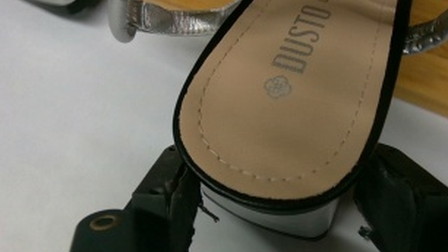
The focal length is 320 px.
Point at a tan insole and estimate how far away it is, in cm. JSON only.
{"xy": [278, 104], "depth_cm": 7.7}
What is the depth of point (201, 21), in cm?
13.4
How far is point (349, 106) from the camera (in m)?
0.076
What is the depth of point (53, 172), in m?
0.141
